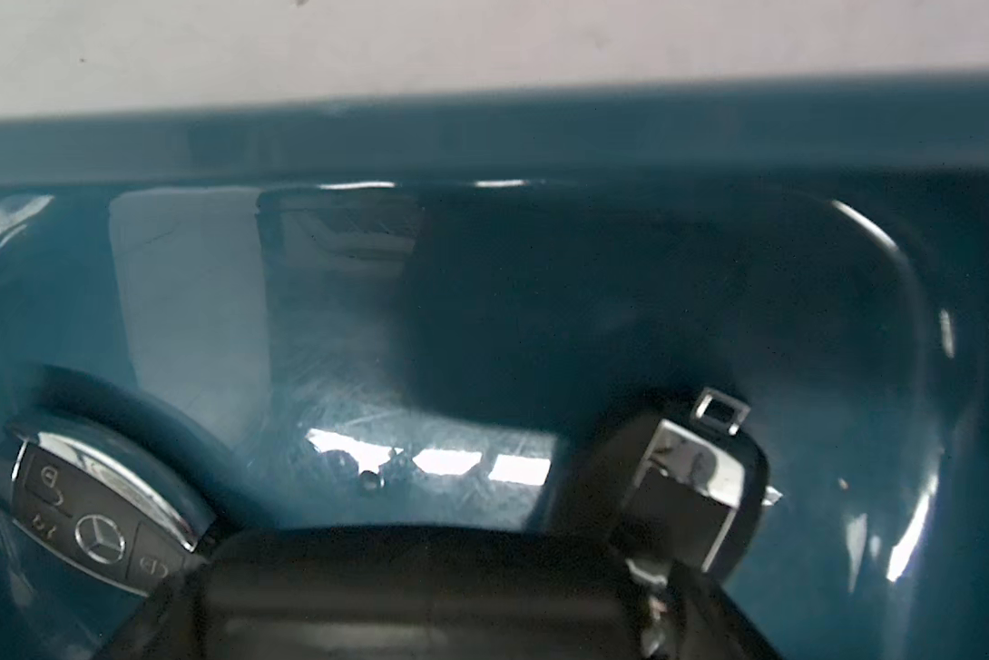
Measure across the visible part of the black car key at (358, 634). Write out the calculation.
True span ≈ 5.8 cm
Edges: (204, 633), (639, 638)
Span in the image = √((639 − 204)² + (638 − 633)²) = 435 px
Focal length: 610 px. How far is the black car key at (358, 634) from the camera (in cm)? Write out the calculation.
Depth = focal length × true span / span in the image = 610 × 5.8 / 435 = 8.1 cm
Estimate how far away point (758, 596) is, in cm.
12.1
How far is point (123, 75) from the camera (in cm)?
12.4
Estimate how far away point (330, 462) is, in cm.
13.8
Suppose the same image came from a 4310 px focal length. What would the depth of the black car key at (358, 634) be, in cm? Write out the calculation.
Depth = focal length × true span / span in the image = 4310 × 5.8 / 435 = 57.5 cm
